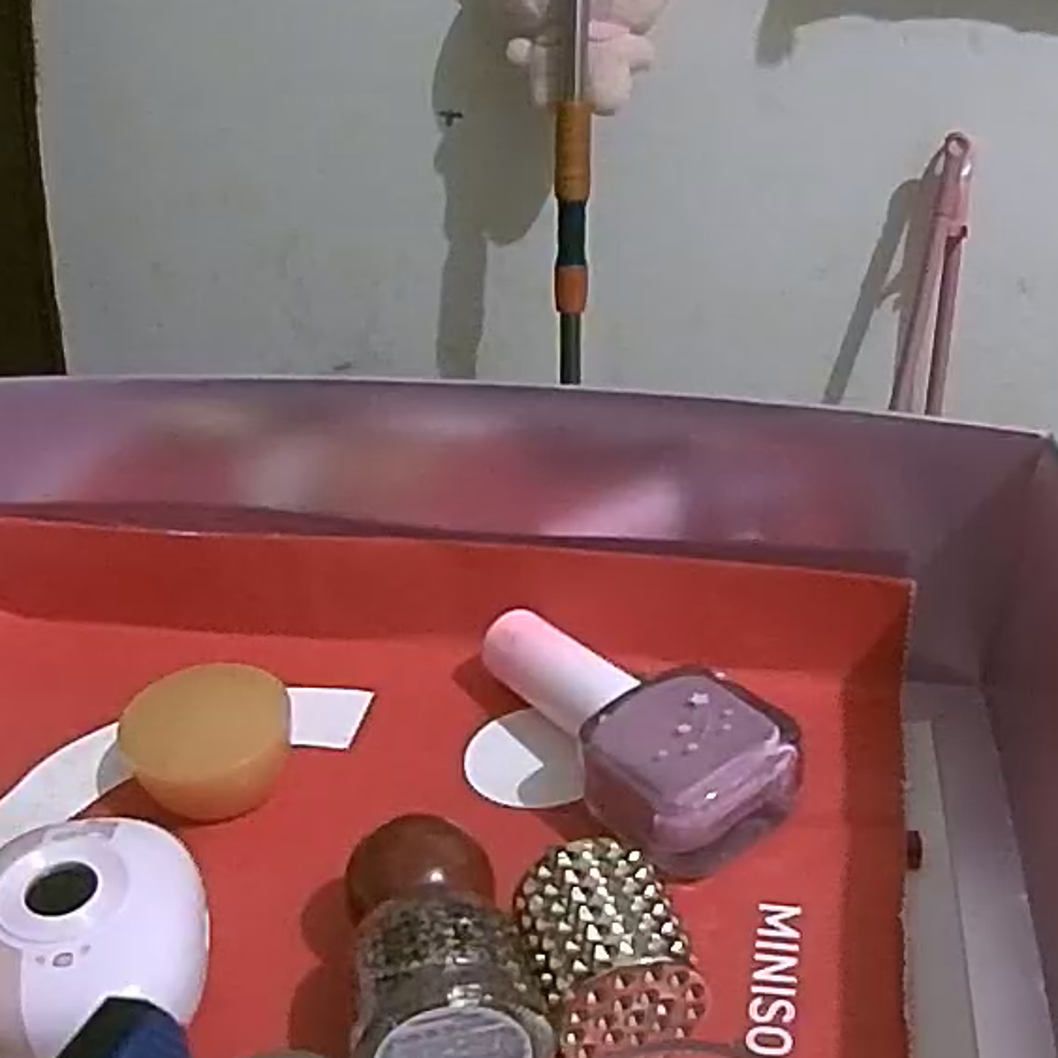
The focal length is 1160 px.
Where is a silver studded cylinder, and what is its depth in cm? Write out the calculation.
Location: (602, 929)
Opposite edges: (537, 971), (679, 921)
Apparent span = √((679 - 537)² + (971 - 921)²) = 151 px
Actual span ≈ 2.3 cm
Distance from the camera = focal length · actual span / apparent span = 1160 · 2.3 / 151 = 17.7 cm
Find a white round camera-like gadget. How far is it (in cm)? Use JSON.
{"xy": [79, 912], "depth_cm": 16.8}
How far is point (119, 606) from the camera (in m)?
0.27
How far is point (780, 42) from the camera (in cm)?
105.1
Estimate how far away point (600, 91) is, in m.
0.99
